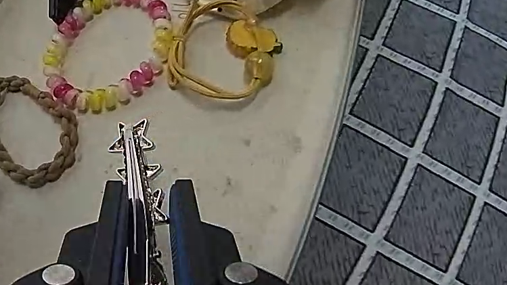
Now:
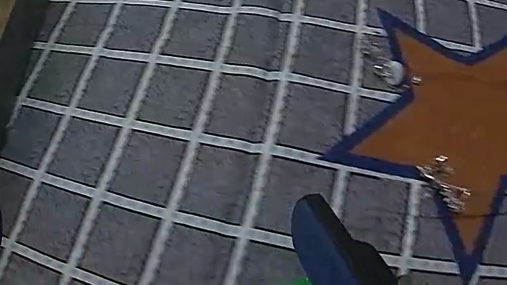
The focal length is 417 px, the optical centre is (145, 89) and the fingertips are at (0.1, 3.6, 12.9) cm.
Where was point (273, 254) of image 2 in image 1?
out of view
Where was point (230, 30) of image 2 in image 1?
out of view
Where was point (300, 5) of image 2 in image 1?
out of view
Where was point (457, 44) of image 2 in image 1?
out of view
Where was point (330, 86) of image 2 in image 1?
out of view
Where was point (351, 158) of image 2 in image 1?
out of view
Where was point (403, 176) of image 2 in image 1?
out of view
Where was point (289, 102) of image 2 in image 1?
out of view
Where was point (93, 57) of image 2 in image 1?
[439, 86]
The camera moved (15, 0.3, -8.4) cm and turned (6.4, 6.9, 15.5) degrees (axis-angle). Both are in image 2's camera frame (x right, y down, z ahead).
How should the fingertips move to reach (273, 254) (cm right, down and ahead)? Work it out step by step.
In image 1: out of view, so can't triangulate
Estimated depth ≈ 17.3 cm
Right of the camera ≈ 5.8 cm
Down from the camera ≈ 7.5 cm
Offset = (right, down, depth) − fingertips = (5.8, 7.5, 17.3) − (0.1, 3.6, 12.9) = (5.7, 3.9, 4.4) cm
If I closed now, would that point be between the fingertips? no
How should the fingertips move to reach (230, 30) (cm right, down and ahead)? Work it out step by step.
In image 1: out of view, so can't triangulate
Estimated depth ≈ 24.4 cm
Right of the camera = (x − centre x) × depth ÷ focal length = (230 − 145) × 24.4 ÷ 417 = 5.0 cm
Down from the camera = (y − centre y) × depth ÷ focal length = (30 − 89) × 24.4 ÷ 417 = -3.5 cm
Offset = (right, down, depth) − fingertips = (5.0, -3.5, 24.4) − (0.1, 3.6, 12.9) = (4.9, -7.1, 11.5) cm
If I closed now, would that point be between the fingertips? no
